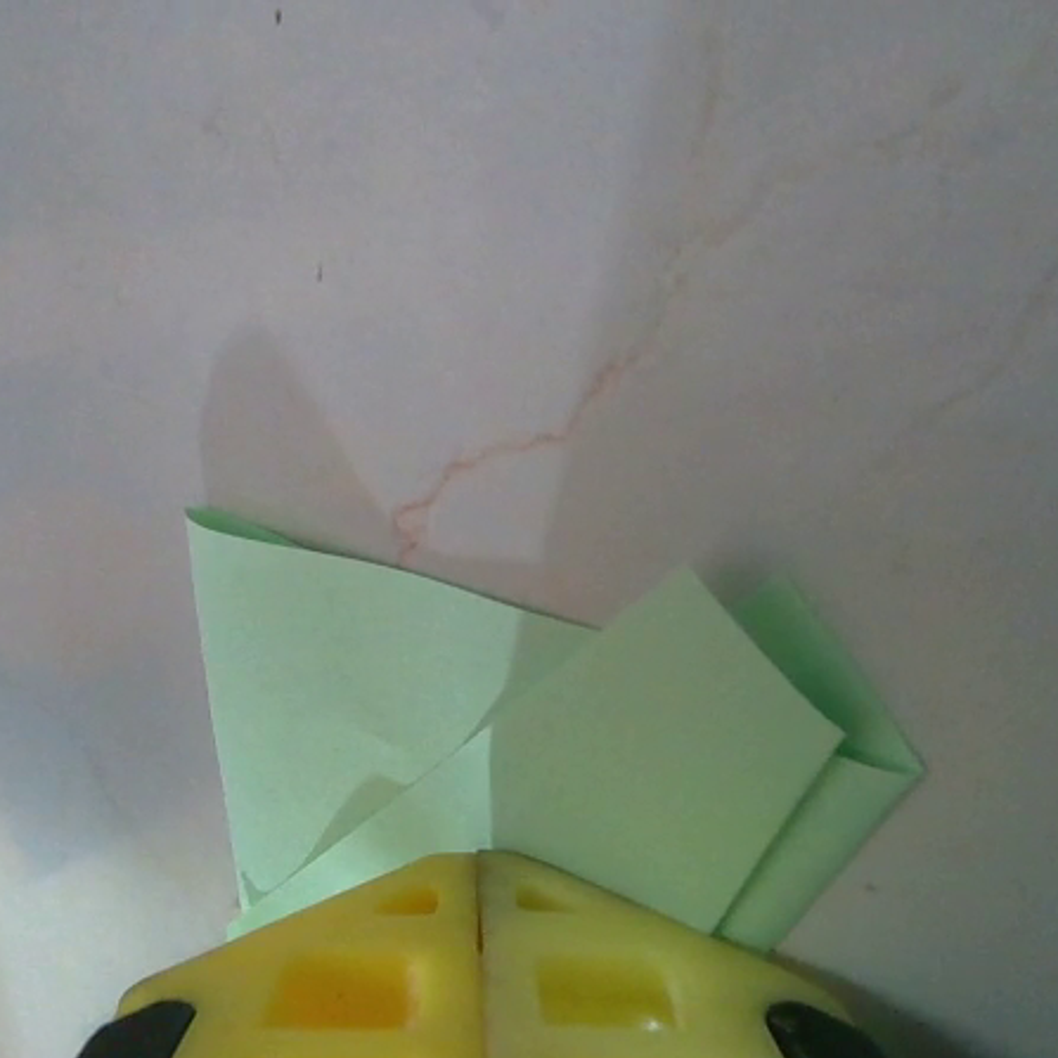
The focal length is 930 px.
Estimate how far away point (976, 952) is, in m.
0.061
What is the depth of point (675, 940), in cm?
7.2
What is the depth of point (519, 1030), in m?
0.061
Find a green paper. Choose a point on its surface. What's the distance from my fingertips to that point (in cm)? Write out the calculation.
Where the fingertips would meet: pixel (482, 900), depth ≈ 9.4 cm
Green paper: pixel (649, 770), depth ≈ 7.4 cm
Forward = object depth - fingertip depth = 7.4 - 9.4 = -2.0 cm
Right of the fingertips ≈ 1.3 cm
Down from the fingertips ≈ -1.8 cm
Total distance = sqrt(forward^2 + right^2 + down^2) = sqrt((-2.0)^2 + 1.3^2 + (-1.8)^2) = 3.0 cm
